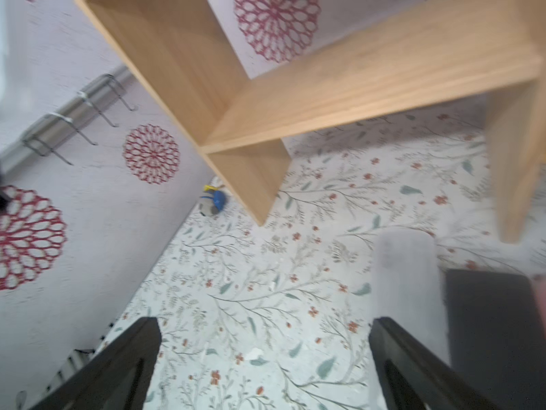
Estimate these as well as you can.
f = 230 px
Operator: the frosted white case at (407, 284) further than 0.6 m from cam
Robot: nope
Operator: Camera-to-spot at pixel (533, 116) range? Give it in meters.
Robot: 0.180 m
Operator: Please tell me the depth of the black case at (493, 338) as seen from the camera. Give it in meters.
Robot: 0.229 m
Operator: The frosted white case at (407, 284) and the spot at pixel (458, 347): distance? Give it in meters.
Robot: 0.080 m
